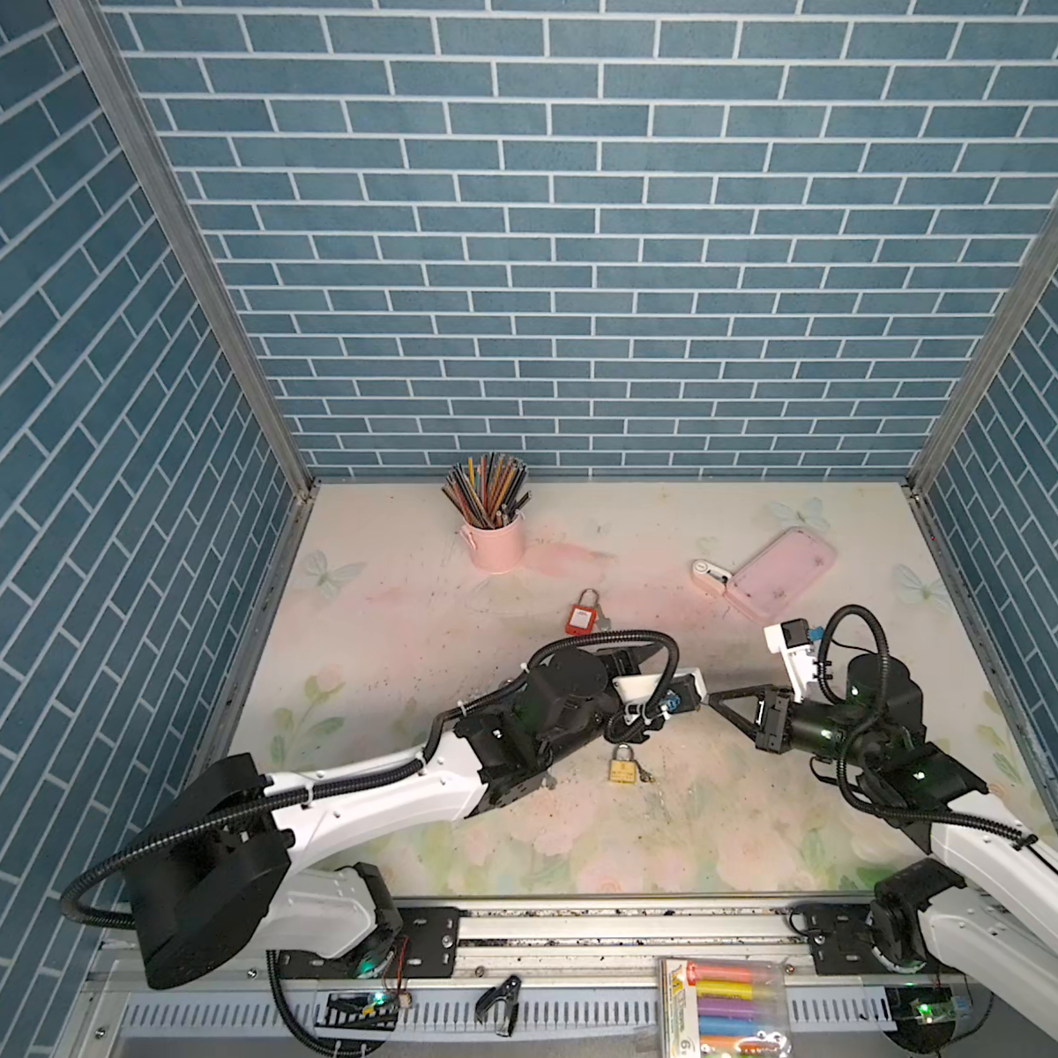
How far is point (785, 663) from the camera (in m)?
0.726
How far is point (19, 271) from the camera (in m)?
0.650
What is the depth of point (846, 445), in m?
1.219
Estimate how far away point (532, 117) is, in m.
0.795
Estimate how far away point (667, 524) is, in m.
1.182
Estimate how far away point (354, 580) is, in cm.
109.1
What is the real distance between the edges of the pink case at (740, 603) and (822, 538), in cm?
20.6
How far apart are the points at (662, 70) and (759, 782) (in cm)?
89.7
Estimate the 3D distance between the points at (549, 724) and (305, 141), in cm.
77.9
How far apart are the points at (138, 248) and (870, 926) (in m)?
1.206
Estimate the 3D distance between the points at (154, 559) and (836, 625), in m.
0.846
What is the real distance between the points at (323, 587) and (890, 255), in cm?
101.4
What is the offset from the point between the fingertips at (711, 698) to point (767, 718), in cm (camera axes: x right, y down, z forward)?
5.1, 0.9, -5.6
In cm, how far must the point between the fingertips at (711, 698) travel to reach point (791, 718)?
10.3
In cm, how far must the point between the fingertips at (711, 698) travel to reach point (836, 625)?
17.5
